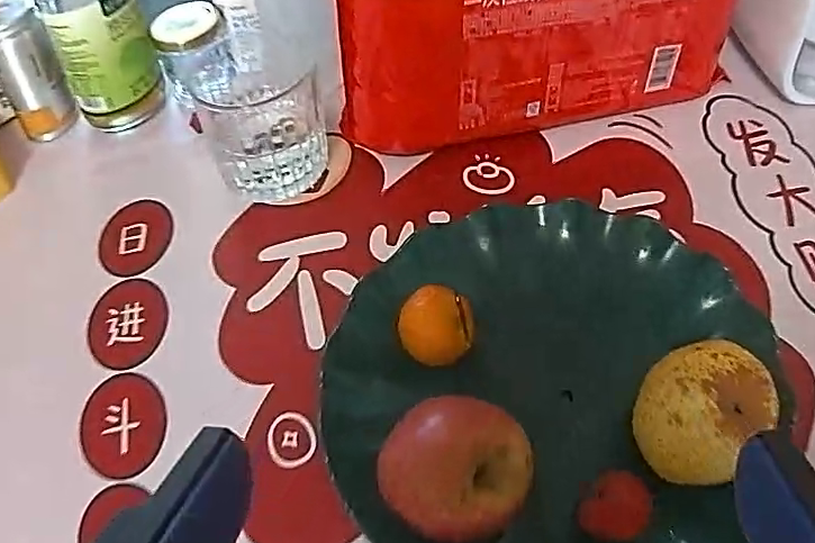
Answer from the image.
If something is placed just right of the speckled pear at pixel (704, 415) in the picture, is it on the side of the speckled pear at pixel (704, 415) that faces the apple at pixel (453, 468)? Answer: no
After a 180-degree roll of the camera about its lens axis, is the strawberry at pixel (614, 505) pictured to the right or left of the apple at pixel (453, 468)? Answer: left
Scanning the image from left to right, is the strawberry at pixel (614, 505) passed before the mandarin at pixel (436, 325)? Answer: no
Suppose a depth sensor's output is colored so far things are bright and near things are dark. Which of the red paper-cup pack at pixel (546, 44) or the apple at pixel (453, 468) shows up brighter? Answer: the red paper-cup pack
